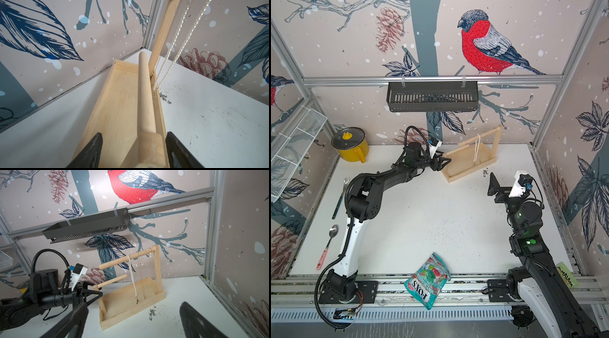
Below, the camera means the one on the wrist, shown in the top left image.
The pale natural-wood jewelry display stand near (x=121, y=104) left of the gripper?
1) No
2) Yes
2)
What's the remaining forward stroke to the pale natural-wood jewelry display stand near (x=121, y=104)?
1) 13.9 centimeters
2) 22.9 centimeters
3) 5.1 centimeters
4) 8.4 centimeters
1)
